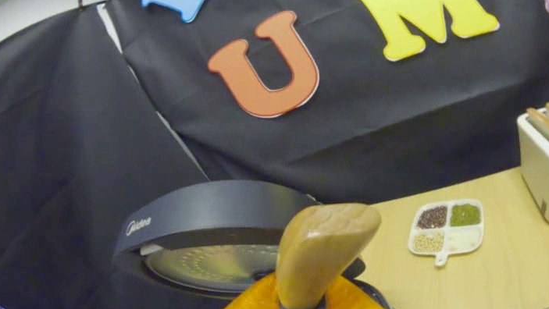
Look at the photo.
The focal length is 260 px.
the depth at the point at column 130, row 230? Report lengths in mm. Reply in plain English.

The distance from the camera to the point at column 130, row 230 is 171 mm.

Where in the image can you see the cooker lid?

column 209, row 211

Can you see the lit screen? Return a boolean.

False

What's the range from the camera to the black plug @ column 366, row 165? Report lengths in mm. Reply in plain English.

I'd need a view that shows the black plug, and this one doesn't.

